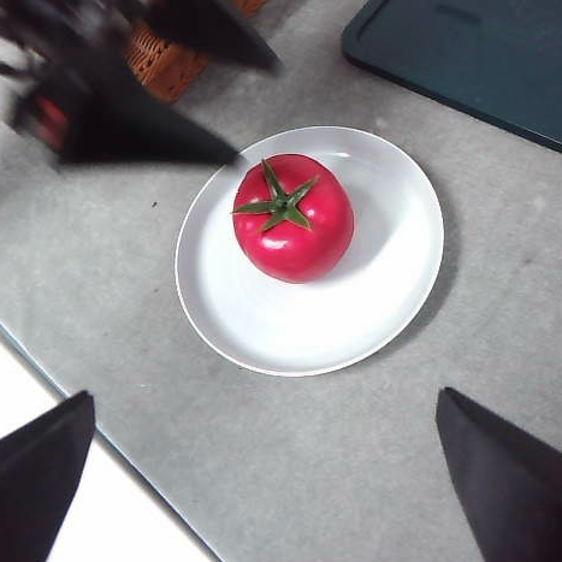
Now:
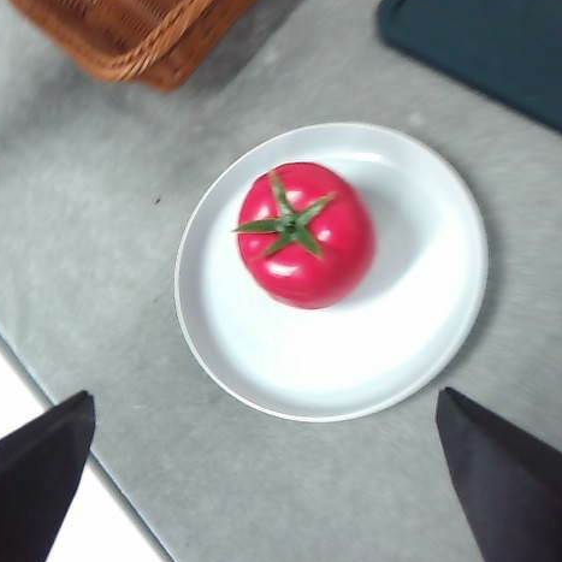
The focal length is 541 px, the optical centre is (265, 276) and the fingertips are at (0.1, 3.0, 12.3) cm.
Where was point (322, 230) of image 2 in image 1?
[309, 209]
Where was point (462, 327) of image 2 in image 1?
[430, 286]
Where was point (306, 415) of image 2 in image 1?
[297, 371]
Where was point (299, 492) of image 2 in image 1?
[294, 443]
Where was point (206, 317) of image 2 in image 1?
[204, 298]
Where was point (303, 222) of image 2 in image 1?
[293, 202]
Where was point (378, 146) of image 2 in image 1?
[350, 144]
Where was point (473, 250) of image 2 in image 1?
[435, 226]
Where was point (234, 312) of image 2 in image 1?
[229, 293]
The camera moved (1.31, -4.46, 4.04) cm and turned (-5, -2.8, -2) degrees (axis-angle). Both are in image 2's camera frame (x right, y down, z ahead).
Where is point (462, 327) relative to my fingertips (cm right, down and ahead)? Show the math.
Match in image 1: (430, 286)
Lens distortion: small
Without the rotation = (430, 286) rotated by (5, 2.8, 2) degrees = (460, 245)
Shift in y = 245 - 327 = -82 px
Pixels from centre = 245 - 276 = -31 px
Depth = (focal length * move down - pixels from centre * move ahead) / shift = (541 * (-4.46) - (-31) * 4.04) / (-82) = (-2412.86 - (-125.24)) / (-82) = -2287.62 / (-82) = 27.9 cm
Right of the camera = (x - centre x) * depth / focal length = (462 - 265) * 27.9 / 541 = 10.2 cm
Down from the camera = (y - centre y) * depth / focal length = (327 - 276) * 27.9 / 541 = 2.6 cm
From the fingertips = (right, down, depth) - fingertips = (10.2, 2.6, 27.9) - (0.1, 3.0, 12.3) = (10.1, -0.4, 15.6) cm
Between the fingers? no
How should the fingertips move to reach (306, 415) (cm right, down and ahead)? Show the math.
Match in image 1: (297, 371)
Lens distortion: small
Without the rotation = (297, 371) rotated by (5, 2.8, 2) degrees = (321, 325)
Shift in y = 325 - 415 = -90 px
Pixels from centre = 325 - 276 = 49 px
Depth = (focal length * move down - pixels from centre * move ahead) / shift = (541 * (-4.46) - 49 * 4.04) / (-90) = (-2412.86 - 197.96) / (-90) = -2610.82 / (-90) = 29.0 cm
Right of the camera = (x - centre x) * depth / focal length = (306 - 265) * 29.0 / 541 = 2.2 cm
Down from the camera = (y - centre y) * depth / focal length = (415 - 276) * 29.0 / 541 = 7.5 cm
From the fingertips = (right, down, depth) - fingertips = (2.2, 7.5, 29.0) - (0.1, 3.0, 12.3) = (2.1, 4.5, 16.7) cm
Between the fingers? no
